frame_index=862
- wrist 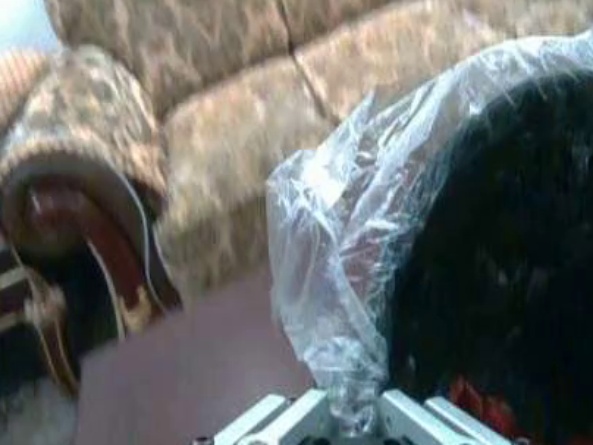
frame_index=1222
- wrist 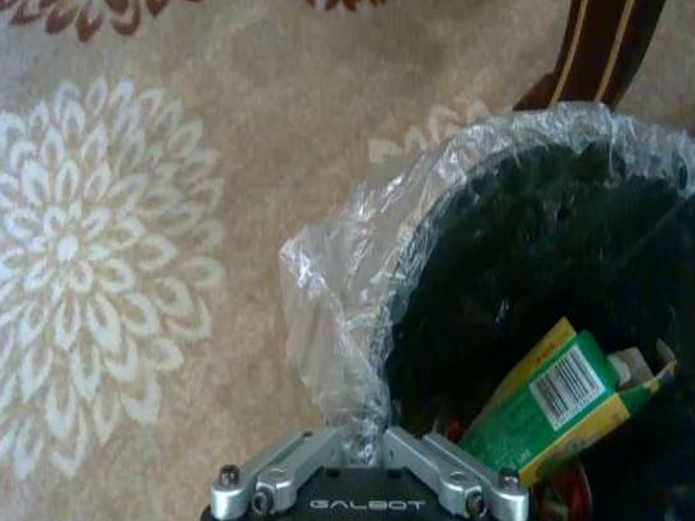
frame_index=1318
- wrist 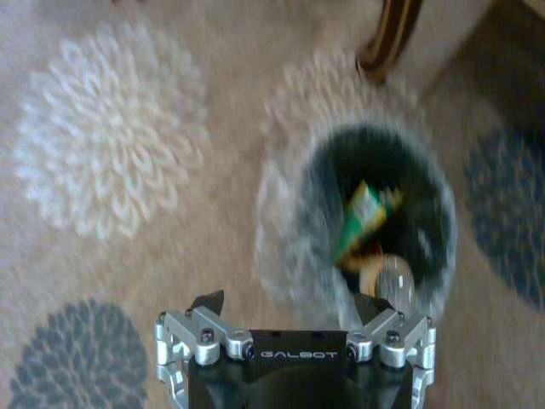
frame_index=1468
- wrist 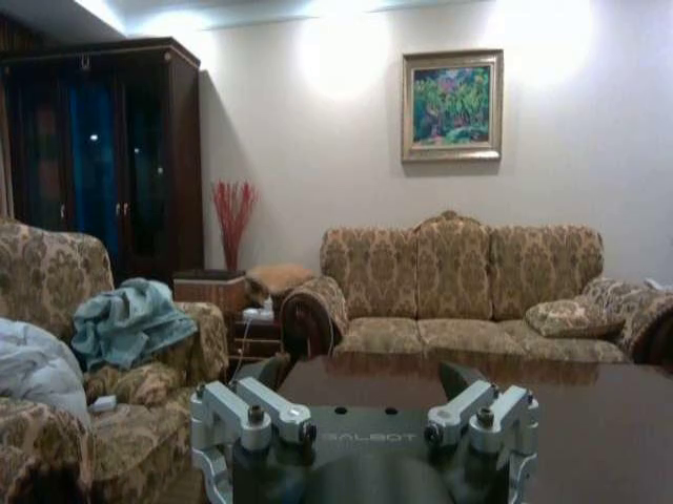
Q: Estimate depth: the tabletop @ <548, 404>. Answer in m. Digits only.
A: 1.22
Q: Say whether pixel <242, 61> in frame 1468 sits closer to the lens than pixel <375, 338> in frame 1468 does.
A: no
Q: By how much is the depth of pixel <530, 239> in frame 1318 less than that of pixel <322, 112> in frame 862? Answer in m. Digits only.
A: 0.72
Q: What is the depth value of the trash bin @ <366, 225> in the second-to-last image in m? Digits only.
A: 0.53
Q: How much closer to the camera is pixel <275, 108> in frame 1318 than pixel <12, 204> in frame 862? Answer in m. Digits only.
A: 0.48
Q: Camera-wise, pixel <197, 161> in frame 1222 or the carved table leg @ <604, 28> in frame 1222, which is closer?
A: carved table leg @ <604, 28> in frame 1222
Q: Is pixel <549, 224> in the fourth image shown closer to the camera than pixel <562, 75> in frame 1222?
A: no
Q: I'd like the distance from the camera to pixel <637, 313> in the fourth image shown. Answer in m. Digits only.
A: 1.91
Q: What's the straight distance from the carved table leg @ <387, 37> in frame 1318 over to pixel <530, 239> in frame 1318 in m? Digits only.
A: 0.52
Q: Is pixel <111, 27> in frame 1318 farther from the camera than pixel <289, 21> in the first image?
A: no
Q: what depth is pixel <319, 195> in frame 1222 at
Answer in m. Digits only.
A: 0.60
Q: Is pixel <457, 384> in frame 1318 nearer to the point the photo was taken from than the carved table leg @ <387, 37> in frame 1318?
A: yes
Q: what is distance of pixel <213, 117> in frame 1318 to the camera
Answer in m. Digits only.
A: 0.72
